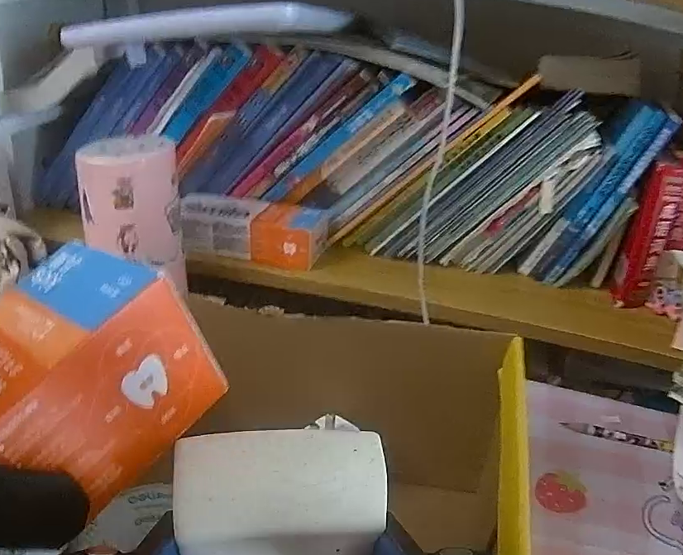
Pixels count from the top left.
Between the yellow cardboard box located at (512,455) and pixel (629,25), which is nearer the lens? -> The yellow cardboard box located at (512,455).
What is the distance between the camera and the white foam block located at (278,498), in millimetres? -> 125mm.
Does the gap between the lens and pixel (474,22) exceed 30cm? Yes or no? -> Yes.
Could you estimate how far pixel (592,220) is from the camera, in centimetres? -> 52.6cm.
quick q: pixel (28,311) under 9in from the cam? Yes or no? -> Yes.
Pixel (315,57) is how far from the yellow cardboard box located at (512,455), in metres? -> 0.409m.
